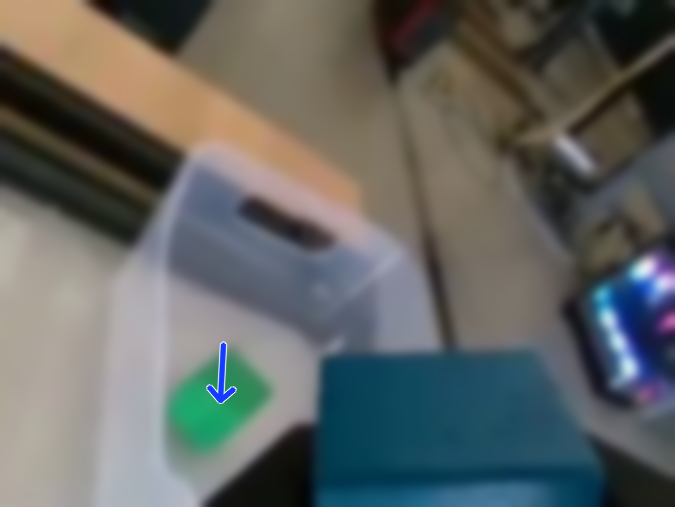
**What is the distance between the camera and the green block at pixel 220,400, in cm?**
31.8

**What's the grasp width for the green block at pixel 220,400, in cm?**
3.1

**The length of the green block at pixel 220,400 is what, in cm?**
4.3

